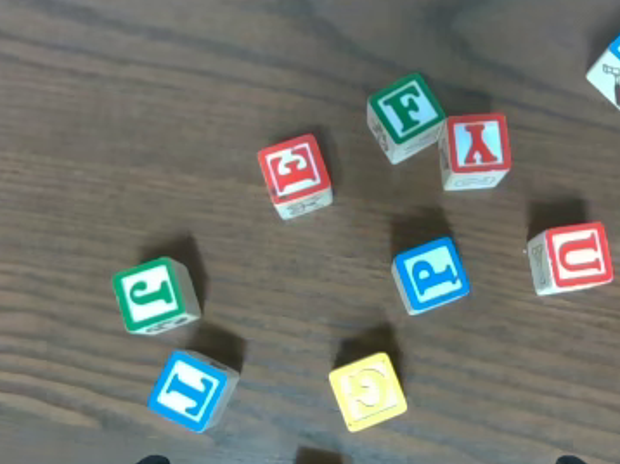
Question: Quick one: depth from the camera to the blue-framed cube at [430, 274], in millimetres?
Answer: 273 millimetres

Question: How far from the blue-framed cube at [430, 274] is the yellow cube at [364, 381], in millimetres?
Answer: 61 millimetres

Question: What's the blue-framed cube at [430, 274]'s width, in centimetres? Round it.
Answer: 3 centimetres

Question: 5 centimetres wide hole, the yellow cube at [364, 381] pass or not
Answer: yes

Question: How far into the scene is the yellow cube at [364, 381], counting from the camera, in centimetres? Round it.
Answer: 27 centimetres

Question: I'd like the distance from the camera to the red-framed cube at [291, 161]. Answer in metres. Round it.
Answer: 0.28 metres

